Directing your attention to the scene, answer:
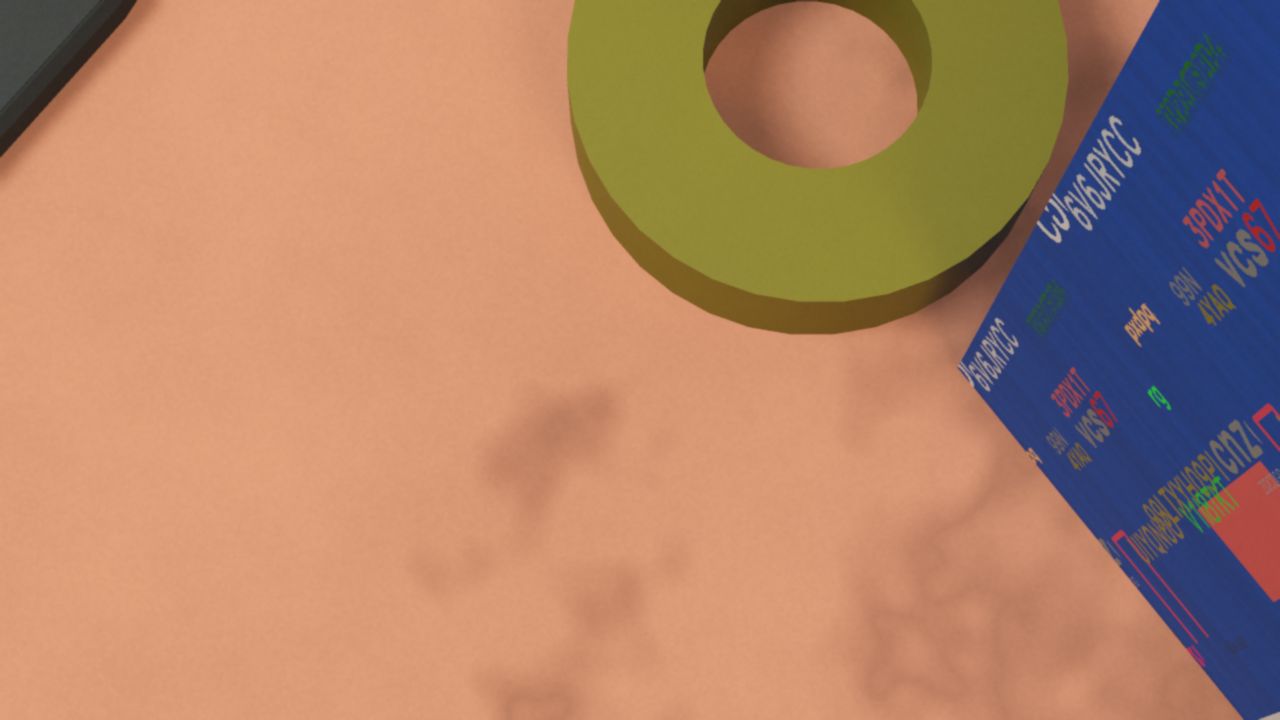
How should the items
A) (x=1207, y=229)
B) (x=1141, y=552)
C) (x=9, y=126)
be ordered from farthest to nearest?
(x=9, y=126) > (x=1141, y=552) > (x=1207, y=229)

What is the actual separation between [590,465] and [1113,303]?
0.321 ft

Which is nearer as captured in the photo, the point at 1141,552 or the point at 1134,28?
the point at 1141,552

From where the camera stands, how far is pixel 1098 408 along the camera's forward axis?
31.1 centimetres

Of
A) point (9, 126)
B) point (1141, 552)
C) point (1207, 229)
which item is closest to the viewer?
point (1207, 229)

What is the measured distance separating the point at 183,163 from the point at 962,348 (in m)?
0.116

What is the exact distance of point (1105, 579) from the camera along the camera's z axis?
351mm

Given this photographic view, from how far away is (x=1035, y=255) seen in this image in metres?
0.293

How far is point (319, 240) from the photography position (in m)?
0.362

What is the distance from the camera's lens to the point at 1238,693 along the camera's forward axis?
1.112 ft

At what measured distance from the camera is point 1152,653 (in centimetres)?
34.8

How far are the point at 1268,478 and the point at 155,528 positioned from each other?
15.9 cm

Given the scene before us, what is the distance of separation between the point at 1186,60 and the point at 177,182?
0.603ft

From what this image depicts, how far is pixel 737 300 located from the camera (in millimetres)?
347

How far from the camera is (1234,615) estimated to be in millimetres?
317

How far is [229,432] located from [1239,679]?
5.66 inches

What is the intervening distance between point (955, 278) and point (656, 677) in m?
0.070

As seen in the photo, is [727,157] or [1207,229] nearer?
[1207,229]

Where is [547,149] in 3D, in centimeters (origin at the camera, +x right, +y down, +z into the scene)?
(-1.4, -3.1, 36.5)

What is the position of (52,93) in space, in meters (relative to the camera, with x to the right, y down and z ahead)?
(-0.085, -0.039, 0.364)

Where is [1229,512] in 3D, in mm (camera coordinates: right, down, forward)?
(69, 18, 292)

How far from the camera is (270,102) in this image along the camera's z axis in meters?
0.367
